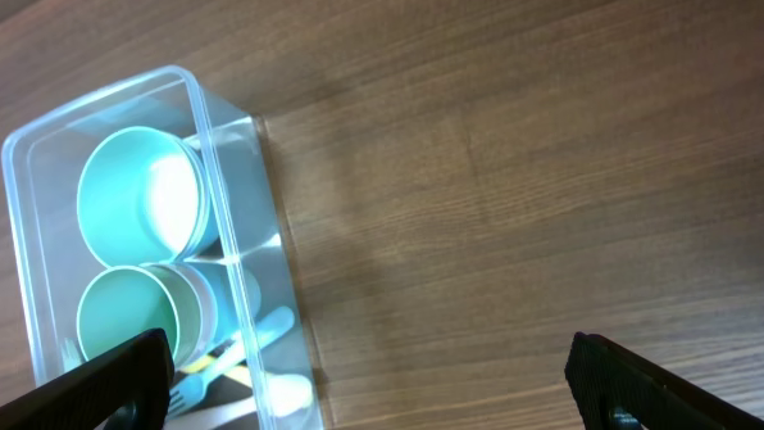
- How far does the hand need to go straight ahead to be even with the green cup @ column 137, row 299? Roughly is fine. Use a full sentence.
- Moving straight along its axis, the tool tip reaches the level of the green cup @ column 137, row 299 after 16 centimeters.
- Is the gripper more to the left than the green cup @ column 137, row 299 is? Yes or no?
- no
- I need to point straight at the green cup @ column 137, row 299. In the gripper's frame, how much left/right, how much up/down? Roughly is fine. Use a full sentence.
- In the tool frame, pointing the fingers straight at the green cup @ column 137, row 299 calls for a shift of 17 centimeters left and 11 centimeters down.
